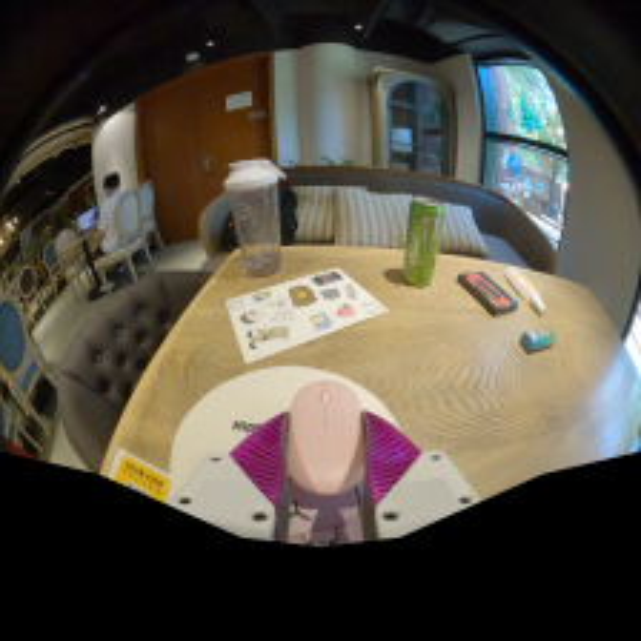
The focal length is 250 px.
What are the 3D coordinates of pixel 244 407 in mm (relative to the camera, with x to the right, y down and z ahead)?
(-80, 92, 243)

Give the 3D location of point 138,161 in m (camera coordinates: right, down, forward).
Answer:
(-2.407, -2.088, 2.059)

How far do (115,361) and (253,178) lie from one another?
551 mm

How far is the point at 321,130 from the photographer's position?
6.900 feet

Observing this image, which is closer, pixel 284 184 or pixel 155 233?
pixel 284 184

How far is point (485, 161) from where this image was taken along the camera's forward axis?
1580 mm

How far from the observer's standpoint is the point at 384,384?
0.865ft

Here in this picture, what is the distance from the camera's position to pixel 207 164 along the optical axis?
2.36 meters

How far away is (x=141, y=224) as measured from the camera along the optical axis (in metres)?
1.92

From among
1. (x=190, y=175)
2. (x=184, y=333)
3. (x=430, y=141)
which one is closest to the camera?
(x=184, y=333)

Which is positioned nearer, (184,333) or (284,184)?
(184,333)

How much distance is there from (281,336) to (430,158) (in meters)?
2.97

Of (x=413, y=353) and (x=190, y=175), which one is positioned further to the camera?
(x=190, y=175)

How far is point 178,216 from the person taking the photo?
2.70 metres

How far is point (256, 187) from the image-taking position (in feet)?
1.13

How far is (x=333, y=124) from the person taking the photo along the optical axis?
6.769ft

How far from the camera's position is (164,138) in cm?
202.7

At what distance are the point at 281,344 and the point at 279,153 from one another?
9.027 feet

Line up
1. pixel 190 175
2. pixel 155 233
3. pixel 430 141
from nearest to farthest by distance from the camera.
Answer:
pixel 430 141 → pixel 190 175 → pixel 155 233

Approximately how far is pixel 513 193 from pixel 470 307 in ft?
7.01

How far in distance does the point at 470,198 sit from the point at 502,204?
0.806 feet

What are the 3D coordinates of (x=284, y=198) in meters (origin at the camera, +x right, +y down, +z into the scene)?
(-0.195, -0.649, 1.227)

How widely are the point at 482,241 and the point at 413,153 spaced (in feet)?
5.37
